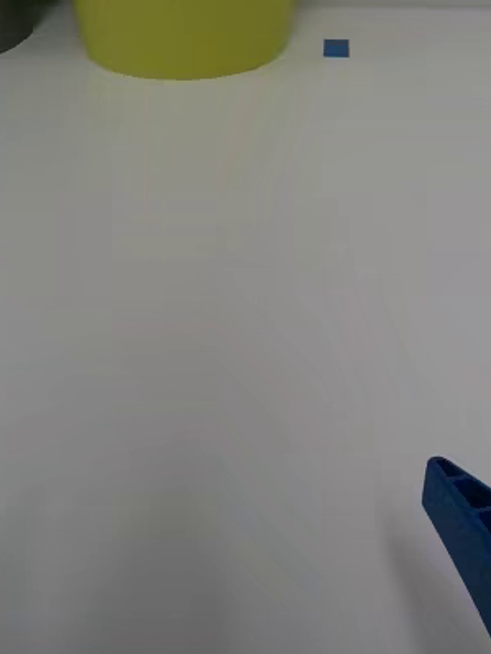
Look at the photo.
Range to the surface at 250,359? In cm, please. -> 23.7 centimetres from the camera.
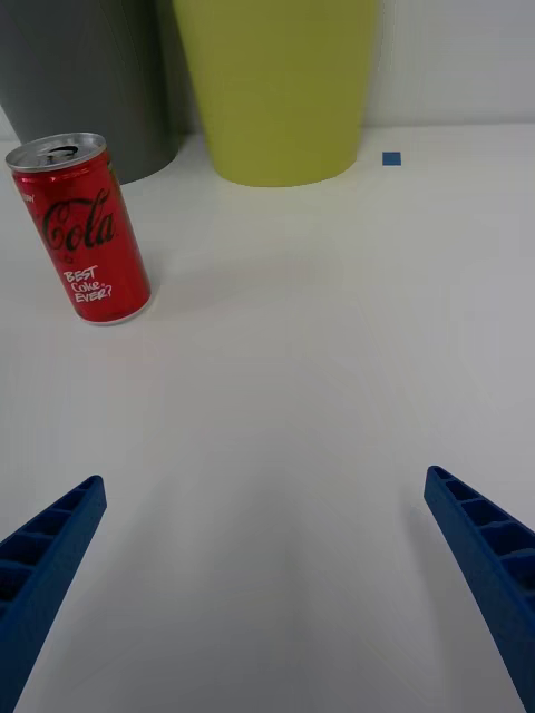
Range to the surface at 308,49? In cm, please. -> 34.1 centimetres from the camera.
